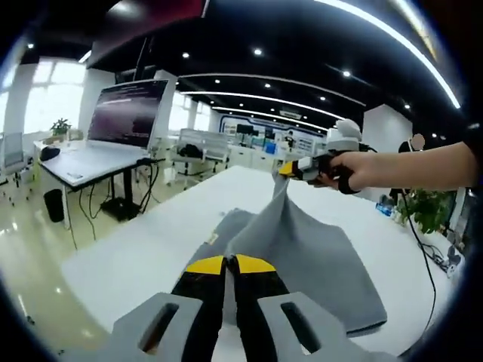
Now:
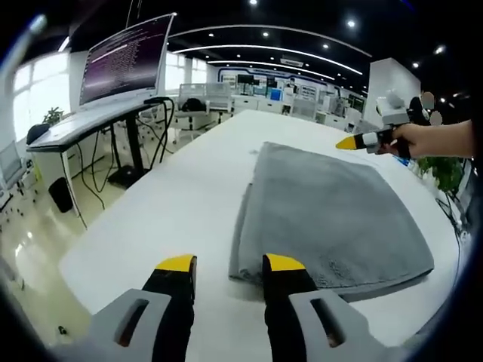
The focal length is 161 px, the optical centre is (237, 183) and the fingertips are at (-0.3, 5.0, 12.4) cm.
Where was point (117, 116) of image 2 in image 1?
[115, 171]
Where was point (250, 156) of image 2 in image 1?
[218, 217]
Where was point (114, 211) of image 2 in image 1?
[107, 244]
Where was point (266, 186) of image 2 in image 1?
[217, 246]
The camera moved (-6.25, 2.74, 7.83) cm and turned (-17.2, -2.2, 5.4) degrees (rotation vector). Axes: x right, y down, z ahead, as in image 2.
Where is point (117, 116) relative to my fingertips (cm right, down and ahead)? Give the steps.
Same point in image 1: (115, 171)
Lens distortion: too large to triangulate
Depth by eye ≈ 19.6 cm
Right of the camera ≈ -20.2 cm
Down from the camera ≈ -11.3 cm
Offset = (right, down, depth) - fingertips = (-20.2, -11.3, 19.6) - (-0.3, 5.0, 12.4) = (-19.9, -16.3, 7.2) cm
Between the fingers? no
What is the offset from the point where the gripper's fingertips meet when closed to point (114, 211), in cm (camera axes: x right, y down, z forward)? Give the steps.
Same point in image 1: (107, 244)
Lens distortion: too large to triangulate
Depth by eye ≈ 16.8 cm
Right of the camera ≈ -16.7 cm
Down from the camera ≈ 3.8 cm
Offset = (right, down, depth) - fingertips = (-16.7, 3.8, 16.8) - (-0.3, 5.0, 12.4) = (-16.4, -1.2, 4.4) cm
Between the fingers? no
